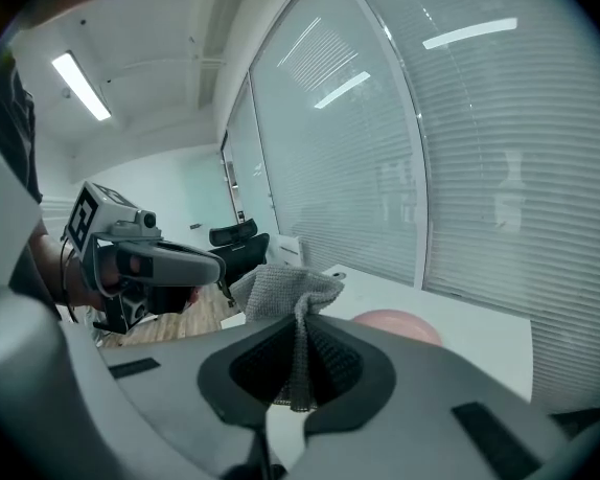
depth of the spot at (305, 201) (centimeters): 84.5
the spot at (390, 159) z-depth (centimeters): 41.8
the spot at (216, 137) depth value (centimeters): 219.3
3D dist the spot at (390, 159) to the spot at (301, 306) (centimeters): 51.6
